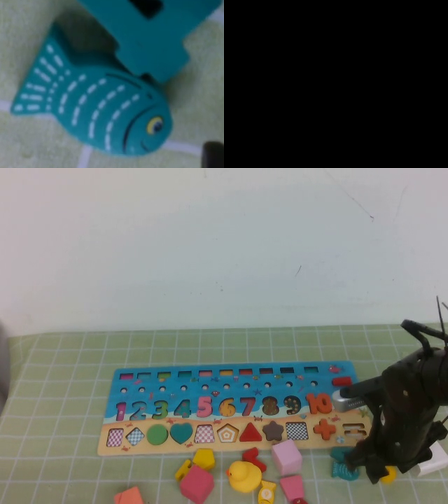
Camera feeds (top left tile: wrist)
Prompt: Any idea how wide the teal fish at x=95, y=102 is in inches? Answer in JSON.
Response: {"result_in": 1.1}

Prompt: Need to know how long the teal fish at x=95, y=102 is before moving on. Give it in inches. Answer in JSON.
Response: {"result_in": 1.9}

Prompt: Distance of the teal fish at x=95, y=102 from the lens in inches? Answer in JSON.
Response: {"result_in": 5.2}

